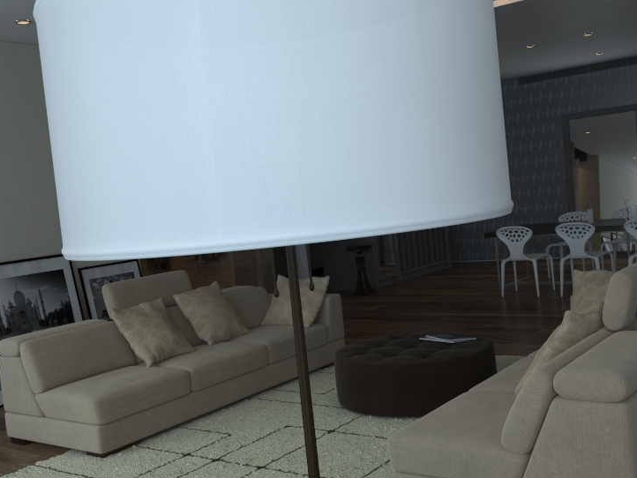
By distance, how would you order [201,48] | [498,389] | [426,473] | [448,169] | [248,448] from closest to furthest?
[201,48] < [448,169] < [426,473] < [498,389] < [248,448]

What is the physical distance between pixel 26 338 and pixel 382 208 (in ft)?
15.0

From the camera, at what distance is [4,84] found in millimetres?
6545

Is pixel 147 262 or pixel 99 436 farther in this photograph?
pixel 147 262

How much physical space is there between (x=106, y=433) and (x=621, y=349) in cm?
291

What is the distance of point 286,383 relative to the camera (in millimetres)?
5953

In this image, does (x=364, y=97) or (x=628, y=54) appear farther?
(x=628, y=54)

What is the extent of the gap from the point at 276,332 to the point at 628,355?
349 cm

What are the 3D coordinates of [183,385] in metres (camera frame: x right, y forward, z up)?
(-0.88, 5.03, -0.95)

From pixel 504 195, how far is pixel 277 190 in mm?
360

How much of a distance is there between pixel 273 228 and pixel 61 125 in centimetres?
35

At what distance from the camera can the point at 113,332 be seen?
536 centimetres

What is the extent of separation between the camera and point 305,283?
21.2 feet

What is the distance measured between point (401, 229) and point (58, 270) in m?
6.37

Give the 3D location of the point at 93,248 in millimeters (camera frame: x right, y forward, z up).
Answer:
(-291, 1006, -12)

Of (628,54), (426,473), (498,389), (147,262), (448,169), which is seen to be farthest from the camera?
(628,54)

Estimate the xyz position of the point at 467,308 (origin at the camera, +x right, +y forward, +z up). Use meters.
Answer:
(1.65, 8.75, -0.77)

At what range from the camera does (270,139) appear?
90 cm

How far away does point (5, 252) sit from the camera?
647cm

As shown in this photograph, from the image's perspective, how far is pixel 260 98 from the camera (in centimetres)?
90

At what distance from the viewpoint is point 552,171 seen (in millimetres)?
12737

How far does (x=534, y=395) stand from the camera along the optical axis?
2.91m

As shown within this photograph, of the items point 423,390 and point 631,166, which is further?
point 631,166
